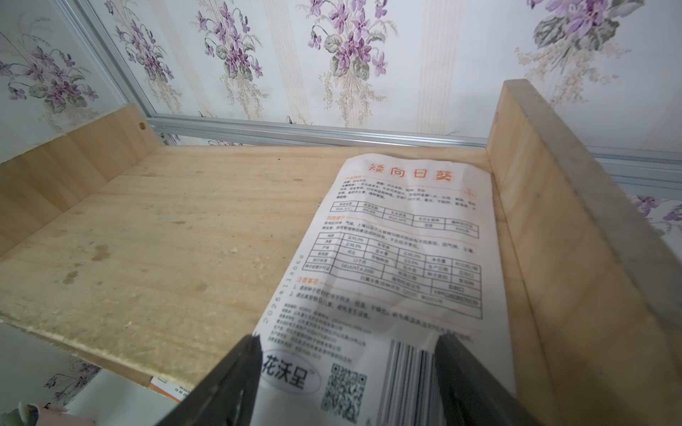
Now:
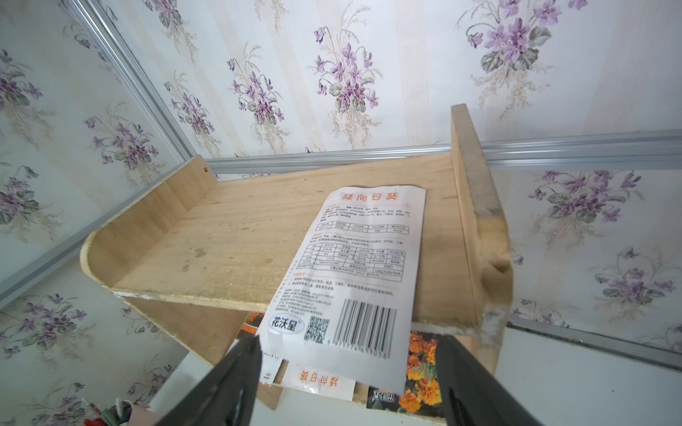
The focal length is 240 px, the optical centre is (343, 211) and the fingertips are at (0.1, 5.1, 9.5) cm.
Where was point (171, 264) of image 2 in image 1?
[52, 266]
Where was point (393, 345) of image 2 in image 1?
out of view
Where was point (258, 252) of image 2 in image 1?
[188, 268]
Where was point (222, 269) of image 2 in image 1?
[125, 290]
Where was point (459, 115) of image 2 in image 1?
[521, 94]
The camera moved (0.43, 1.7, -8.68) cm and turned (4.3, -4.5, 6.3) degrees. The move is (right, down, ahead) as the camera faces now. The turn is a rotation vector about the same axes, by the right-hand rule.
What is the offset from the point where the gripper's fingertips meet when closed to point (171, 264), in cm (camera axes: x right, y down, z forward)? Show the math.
Match in image 1: (52, 266)
Lens distortion: small
With the camera's turn undone = (52, 266) rotated by (-4.3, 4.5, -6.3) degrees = (97, 309)
Disparity in x = 97 - 171 = -74 px
Pixels from centre = 97 - 343 = -246 px
Depth = (focal length · move right - pixels from centre · move ahead) / disparity = (240 · 0.43 - (-246) · (-8.68)) / (-74) = (103.2 - 2135.28) / (-74) = -2032.08 / (-74) = 27.5 cm
Right of the camera ≈ -19.8 cm
Down from the camera ≈ 5.7 cm
Offset = (right, down, depth) - fingertips = (-19.8, 5.7, 27.5) - (0.1, 5.1, 9.5) = (-19.9, 0.6, 18.0) cm
Would the fingertips close on that exact spot? no
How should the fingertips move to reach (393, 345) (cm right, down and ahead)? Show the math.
Match in image 1: out of view, so can't triangulate
Depth ≈ 14.5 cm
Right of the camera ≈ 3.0 cm
Down from the camera ≈ 7.6 cm
Offset = (right, down, depth) - fingertips = (3.0, 7.6, 14.5) - (0.1, 5.1, 9.5) = (2.9, 2.5, 5.0) cm
Would the fingertips close on that exact spot? no
